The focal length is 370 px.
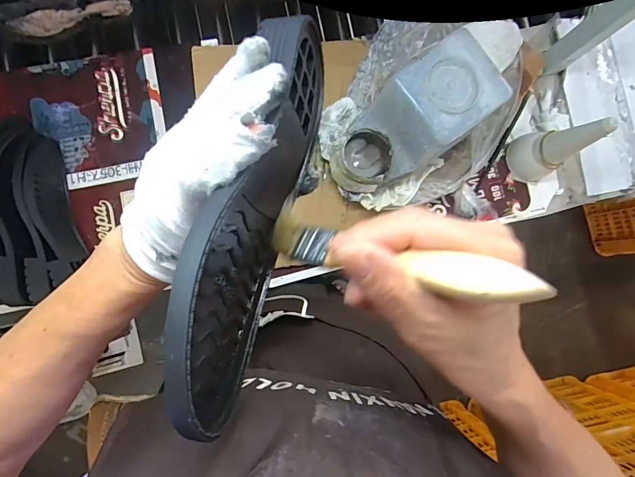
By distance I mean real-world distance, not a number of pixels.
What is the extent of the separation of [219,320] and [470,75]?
0.393m

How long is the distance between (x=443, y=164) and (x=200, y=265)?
462mm

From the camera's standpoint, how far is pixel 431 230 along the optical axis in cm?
15.6

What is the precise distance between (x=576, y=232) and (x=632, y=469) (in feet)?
2.722

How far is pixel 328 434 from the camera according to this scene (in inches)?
6.58

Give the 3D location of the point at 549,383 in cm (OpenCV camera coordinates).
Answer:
(84.9, 52.9, 136.5)

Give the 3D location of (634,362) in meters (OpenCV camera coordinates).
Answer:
(1.109, 0.434, 1.307)

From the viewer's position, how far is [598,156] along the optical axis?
1.921 feet

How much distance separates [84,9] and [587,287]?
1.695 m

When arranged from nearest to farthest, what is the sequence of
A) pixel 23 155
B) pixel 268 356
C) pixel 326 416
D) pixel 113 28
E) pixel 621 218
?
pixel 326 416 → pixel 268 356 → pixel 23 155 → pixel 113 28 → pixel 621 218

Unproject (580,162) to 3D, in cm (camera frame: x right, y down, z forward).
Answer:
(41.2, -11.8, 58.6)

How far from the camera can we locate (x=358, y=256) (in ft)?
0.481

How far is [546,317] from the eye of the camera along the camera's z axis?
4.790 ft

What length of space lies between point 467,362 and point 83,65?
61.6 centimetres

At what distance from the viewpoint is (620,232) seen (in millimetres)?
1324

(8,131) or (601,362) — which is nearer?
(8,131)

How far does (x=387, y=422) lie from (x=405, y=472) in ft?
0.099

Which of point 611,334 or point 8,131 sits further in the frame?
point 611,334

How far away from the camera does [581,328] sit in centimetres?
138.0

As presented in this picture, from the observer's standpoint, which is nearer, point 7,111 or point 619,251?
point 7,111

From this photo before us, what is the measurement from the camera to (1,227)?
43.8 centimetres

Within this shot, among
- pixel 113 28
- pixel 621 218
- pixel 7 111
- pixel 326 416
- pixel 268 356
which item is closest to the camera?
pixel 326 416

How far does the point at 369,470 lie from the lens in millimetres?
157
